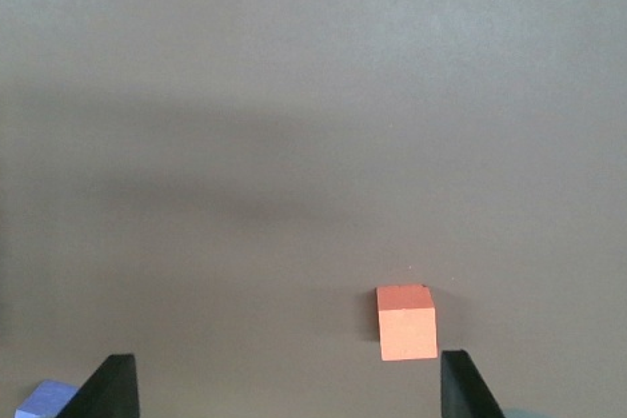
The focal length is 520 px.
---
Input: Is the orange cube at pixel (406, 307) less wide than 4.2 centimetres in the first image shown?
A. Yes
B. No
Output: B
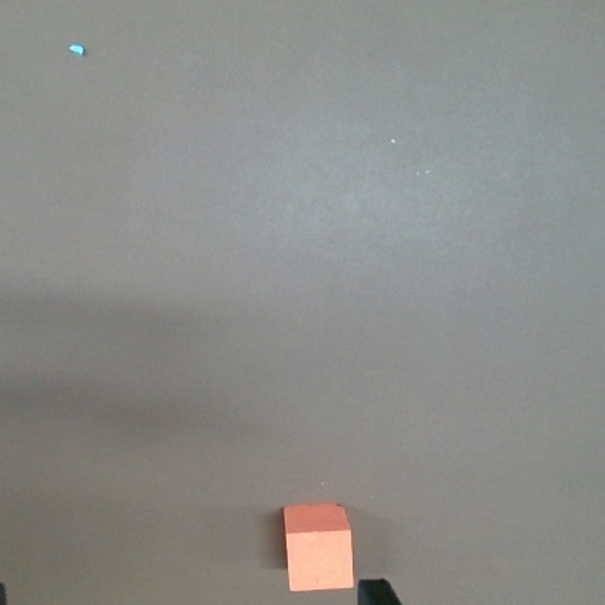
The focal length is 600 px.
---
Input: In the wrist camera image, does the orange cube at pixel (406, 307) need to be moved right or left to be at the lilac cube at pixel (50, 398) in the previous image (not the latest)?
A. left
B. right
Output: A
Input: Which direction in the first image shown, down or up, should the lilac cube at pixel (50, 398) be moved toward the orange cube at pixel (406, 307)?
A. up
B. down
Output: A
